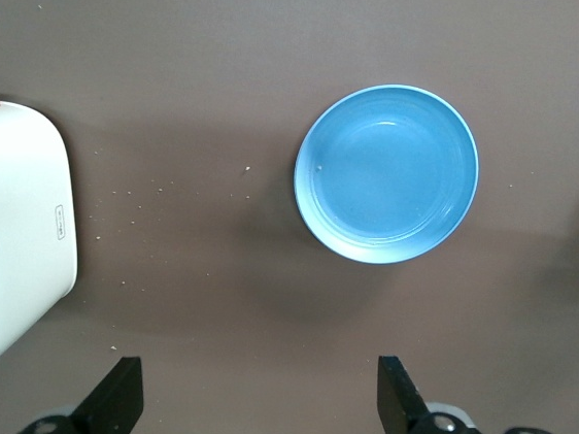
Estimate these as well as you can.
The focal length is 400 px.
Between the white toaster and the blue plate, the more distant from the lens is the blue plate.
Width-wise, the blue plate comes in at 20 cm.
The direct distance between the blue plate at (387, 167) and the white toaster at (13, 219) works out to 37 cm.
